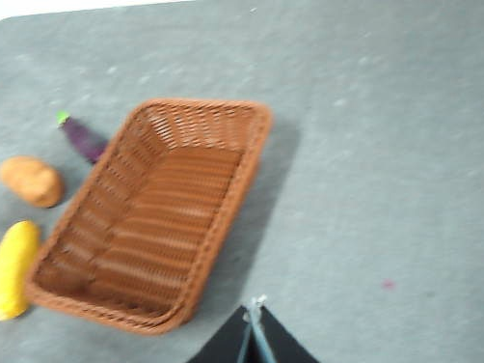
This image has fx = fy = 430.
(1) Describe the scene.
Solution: An empty brown basket sits on a mottled grey surface. To its left are a purple eggplant-like item with a green tip, a rounded orange-brown item and a long yellow item. Dark gripper tips show at the bottom edge.
(2) Which way is the basket located at x=159, y=218 from the fingertips, left or right, and how far (millimeters)?
Solution: Left: 116 millimeters
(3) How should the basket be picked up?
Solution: Grip one side wall by its rim and lift slowly, keeping it level.
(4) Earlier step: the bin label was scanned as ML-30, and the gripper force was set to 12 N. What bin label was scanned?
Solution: ML-30
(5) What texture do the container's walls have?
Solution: A woven, wicker-like texture
